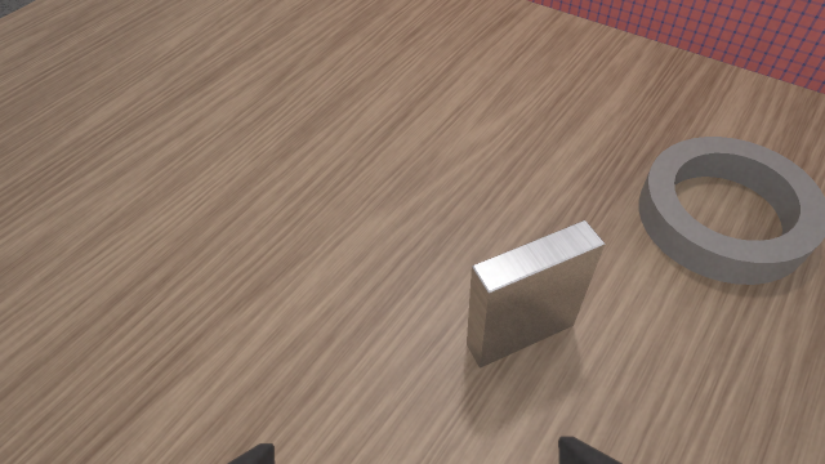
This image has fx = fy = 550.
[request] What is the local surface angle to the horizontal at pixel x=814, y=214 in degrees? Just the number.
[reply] 0
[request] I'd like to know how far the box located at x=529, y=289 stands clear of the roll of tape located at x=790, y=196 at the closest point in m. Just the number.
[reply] 0.08
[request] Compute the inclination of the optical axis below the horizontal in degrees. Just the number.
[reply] 52
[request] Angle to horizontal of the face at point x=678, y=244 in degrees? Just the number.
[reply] 90
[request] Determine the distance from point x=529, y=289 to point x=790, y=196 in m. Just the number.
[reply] 0.22
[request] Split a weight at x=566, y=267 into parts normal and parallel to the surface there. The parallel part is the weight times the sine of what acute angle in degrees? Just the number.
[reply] 89
